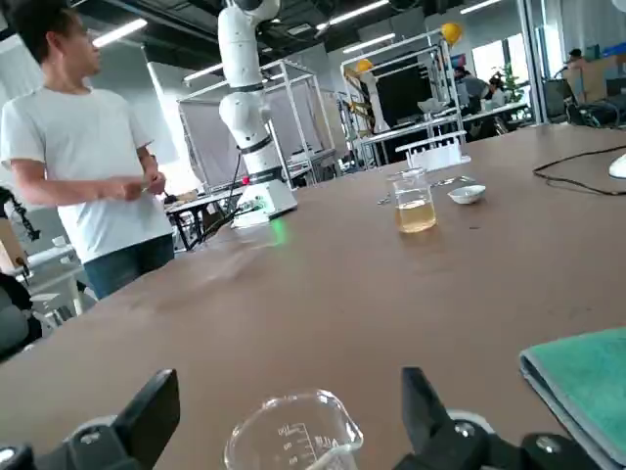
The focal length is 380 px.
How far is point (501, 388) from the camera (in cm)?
26.0
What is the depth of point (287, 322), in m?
0.458
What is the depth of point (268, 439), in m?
0.203
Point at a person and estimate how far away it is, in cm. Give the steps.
Pixel: (83, 157)
Opposite edges: (14, 178), (132, 109)
Size in the image = sqrt((132 - 14)^2 + (178 - 109)^2) = 137 px
Real size ≈ 47.4 cm
Depth = focal length * real size / size in the image = 380 * 47.4 / 137 = 131.5 cm
